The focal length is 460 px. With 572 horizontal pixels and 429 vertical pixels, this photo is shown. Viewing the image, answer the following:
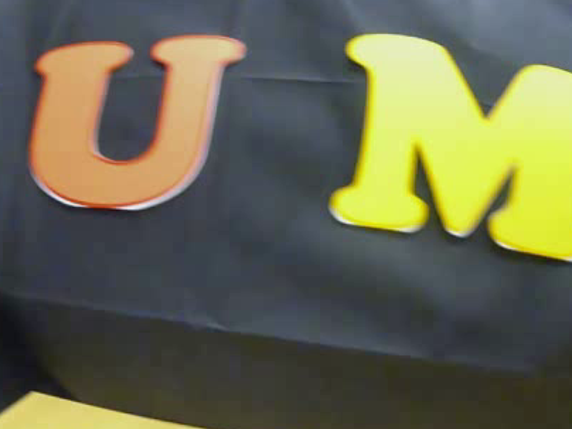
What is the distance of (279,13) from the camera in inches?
20.95

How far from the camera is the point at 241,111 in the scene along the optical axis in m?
0.528

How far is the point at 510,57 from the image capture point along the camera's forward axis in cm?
49.9

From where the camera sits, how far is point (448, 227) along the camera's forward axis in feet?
1.624

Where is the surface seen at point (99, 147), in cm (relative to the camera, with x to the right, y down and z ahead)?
(-23.5, -10.9, 54.4)

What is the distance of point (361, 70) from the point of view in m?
0.516

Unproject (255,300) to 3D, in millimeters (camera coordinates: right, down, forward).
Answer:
(-36, 114, 514)

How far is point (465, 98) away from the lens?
501mm

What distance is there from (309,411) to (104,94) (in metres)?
0.540

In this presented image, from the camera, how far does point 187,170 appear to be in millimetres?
530

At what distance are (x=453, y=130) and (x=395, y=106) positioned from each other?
7.4 cm

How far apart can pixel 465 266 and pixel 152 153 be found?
40.2cm

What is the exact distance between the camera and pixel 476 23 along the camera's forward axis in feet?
1.662

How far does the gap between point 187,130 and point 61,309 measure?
1.029ft

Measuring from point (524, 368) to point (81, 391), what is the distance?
60.3 centimetres

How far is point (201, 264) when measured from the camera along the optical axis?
1.715 feet

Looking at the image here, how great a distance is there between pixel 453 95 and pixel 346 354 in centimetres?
37.9

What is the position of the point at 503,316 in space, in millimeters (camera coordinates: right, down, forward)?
(263, 125, 481)
